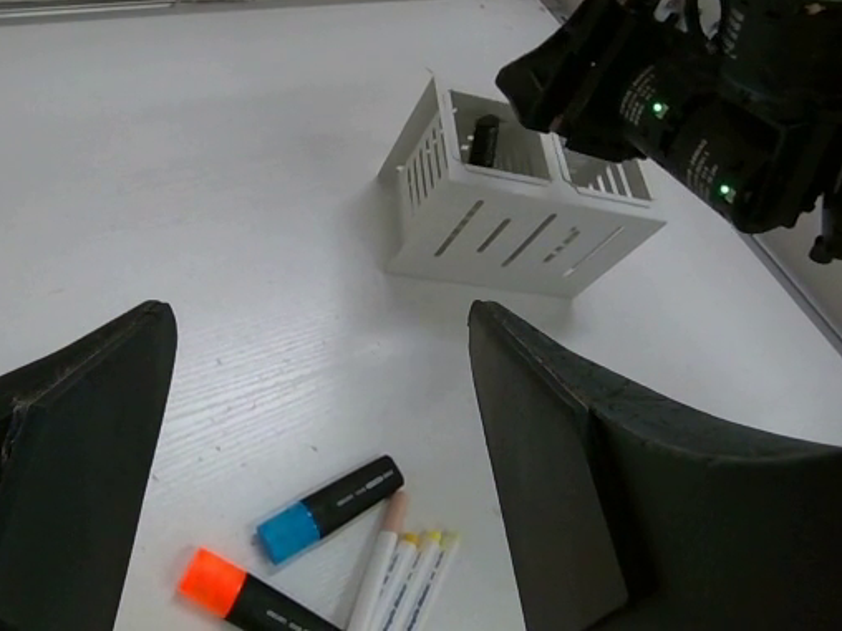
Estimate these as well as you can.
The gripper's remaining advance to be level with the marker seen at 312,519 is 3.8 centimeters.
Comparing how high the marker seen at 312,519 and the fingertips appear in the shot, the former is lower.
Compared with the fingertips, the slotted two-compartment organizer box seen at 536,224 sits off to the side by 15.1 centimeters to the right.
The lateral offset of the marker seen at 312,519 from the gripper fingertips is 1.4 centimeters to the left.
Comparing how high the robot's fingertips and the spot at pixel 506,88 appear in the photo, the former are lower.
